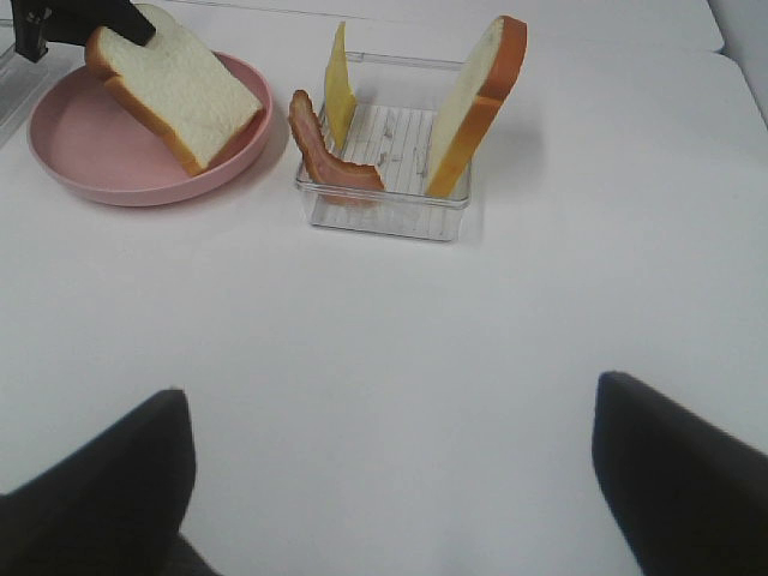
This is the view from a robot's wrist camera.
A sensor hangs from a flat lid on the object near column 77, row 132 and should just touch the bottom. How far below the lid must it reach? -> 2.5 cm
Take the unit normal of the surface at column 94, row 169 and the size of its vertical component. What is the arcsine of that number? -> 89 deg
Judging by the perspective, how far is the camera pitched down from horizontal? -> 52 deg
